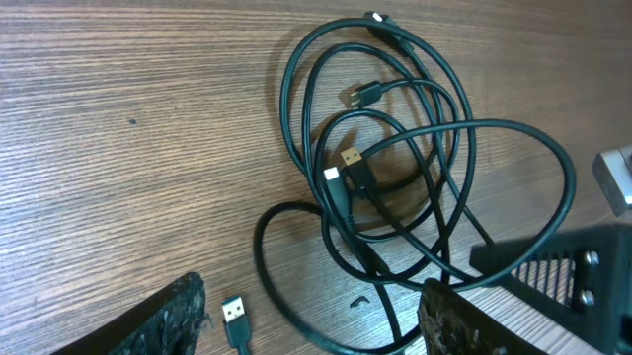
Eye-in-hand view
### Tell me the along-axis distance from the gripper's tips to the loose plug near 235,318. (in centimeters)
About 7.2 centimeters, forward only.

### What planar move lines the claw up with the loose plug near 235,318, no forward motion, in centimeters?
5.1 centimeters left and 9.7 centimeters down should do it.

